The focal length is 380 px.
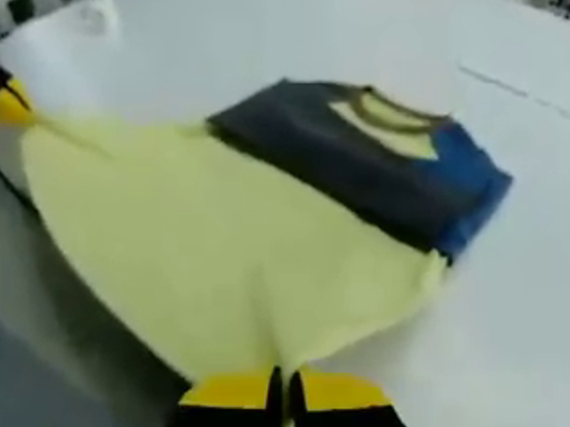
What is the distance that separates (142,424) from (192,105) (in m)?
0.416

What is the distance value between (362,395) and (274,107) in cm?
40.8

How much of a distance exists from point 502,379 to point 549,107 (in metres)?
0.425

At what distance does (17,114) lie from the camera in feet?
0.949

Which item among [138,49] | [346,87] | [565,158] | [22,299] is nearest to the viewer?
[22,299]

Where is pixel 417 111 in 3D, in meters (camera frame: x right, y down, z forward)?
(0.165, -0.127, 0.449)

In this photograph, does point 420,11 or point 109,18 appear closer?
point 420,11

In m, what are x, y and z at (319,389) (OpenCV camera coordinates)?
(0.009, 0.046, 0.092)

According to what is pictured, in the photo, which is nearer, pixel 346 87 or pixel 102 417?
pixel 102 417

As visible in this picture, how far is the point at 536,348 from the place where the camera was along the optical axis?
234 millimetres

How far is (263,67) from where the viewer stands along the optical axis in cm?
58.2

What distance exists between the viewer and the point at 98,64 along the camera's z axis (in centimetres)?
70.5

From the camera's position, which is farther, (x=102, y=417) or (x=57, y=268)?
(x=57, y=268)

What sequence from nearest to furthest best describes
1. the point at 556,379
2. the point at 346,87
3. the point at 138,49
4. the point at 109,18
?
the point at 556,379
the point at 346,87
the point at 138,49
the point at 109,18

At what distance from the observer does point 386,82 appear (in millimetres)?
519

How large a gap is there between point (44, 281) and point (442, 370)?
35.9 centimetres

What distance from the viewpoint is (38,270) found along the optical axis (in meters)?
0.331

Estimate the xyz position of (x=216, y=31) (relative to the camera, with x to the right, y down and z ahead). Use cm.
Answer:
(-14.5, -38.1, 73.5)

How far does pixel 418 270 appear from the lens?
280mm

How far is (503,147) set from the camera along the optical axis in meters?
0.398

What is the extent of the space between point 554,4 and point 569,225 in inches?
125.30

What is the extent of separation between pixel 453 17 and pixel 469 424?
81.9 cm

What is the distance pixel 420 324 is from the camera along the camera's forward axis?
0.264 metres
